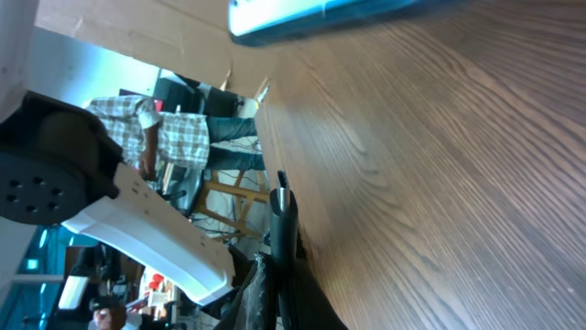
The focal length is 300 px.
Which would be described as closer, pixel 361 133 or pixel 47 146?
pixel 47 146

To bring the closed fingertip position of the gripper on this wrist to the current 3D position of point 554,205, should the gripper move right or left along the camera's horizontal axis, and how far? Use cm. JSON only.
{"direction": "right", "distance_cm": 20.0}

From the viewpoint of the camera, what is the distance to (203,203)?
1941 mm

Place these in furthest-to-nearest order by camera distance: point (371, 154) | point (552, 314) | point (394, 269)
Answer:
1. point (371, 154)
2. point (394, 269)
3. point (552, 314)

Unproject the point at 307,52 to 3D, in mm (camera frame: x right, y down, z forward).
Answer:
(37, -245, 657)

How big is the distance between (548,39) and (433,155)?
0.136 m

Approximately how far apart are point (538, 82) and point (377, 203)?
0.204 m

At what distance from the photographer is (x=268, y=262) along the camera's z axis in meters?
0.085

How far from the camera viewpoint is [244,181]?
245.5cm

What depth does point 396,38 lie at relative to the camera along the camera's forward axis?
41.5 cm

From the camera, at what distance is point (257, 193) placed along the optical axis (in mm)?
2229

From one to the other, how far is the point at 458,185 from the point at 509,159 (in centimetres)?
5.1

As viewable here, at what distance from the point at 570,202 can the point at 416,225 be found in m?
0.135

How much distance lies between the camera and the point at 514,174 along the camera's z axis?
0.251 m

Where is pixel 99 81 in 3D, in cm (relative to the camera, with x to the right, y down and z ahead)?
(-213.3, -91.7, 329.0)

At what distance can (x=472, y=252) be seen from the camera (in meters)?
0.267

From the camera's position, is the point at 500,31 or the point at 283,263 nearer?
the point at 283,263

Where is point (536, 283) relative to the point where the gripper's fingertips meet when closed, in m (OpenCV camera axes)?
(0.186, 0.056, 0.128)

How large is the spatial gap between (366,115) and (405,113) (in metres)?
0.073

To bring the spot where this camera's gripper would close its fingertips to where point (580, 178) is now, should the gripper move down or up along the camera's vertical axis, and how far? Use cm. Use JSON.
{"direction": "up", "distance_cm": 2.4}

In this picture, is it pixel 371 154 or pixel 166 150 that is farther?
pixel 166 150

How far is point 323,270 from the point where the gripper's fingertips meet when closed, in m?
0.381

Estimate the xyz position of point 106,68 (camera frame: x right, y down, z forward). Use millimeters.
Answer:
(-2061, -1065, 3306)

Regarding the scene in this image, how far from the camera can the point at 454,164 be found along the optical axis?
0.300 meters

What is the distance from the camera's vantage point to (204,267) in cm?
34.4

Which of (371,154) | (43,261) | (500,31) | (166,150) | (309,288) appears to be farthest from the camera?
(43,261)

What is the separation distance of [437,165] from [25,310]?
188.73 inches
